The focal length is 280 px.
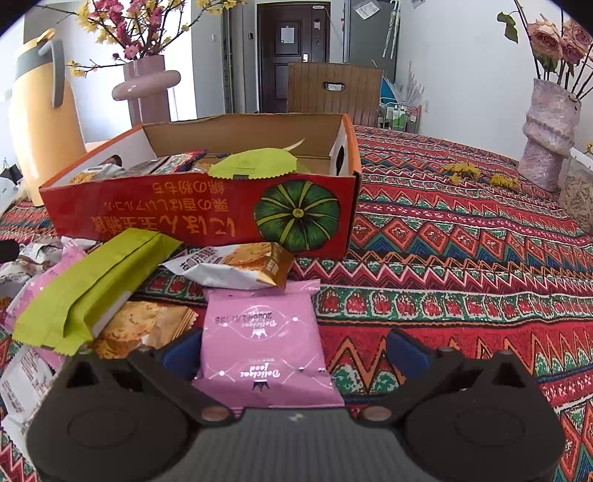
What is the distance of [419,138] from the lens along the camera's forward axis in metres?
0.54

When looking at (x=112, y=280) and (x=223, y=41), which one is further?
(x=223, y=41)

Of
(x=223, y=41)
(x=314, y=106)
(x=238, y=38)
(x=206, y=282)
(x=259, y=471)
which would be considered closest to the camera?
(x=259, y=471)

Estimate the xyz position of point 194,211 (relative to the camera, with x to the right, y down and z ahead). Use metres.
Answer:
(-0.076, -0.042, 0.192)

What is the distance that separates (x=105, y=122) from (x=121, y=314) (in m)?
3.56

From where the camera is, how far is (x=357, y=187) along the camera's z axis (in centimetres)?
17.0

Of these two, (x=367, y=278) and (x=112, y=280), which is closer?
(x=112, y=280)

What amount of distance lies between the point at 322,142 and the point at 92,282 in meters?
0.34

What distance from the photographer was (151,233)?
192mm

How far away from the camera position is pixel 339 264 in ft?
0.68

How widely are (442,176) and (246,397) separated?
1.327ft

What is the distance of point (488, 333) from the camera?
6.06 inches

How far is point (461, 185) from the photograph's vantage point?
0.34 meters

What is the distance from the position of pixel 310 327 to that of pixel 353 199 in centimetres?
9.4

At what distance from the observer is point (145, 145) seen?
0.37m

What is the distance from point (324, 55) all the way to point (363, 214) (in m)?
4.71

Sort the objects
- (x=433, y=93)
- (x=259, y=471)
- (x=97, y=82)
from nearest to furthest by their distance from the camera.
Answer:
1. (x=259, y=471)
2. (x=433, y=93)
3. (x=97, y=82)

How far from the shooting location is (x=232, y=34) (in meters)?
2.67

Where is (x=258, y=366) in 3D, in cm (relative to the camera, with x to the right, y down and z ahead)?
(-1.6, 4.1, 11.0)

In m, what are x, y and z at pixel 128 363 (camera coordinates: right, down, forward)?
(-0.054, 0.031, 0.073)

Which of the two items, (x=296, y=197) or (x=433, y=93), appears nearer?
(x=296, y=197)

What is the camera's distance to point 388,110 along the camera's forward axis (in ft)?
5.38

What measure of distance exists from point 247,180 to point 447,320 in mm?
162
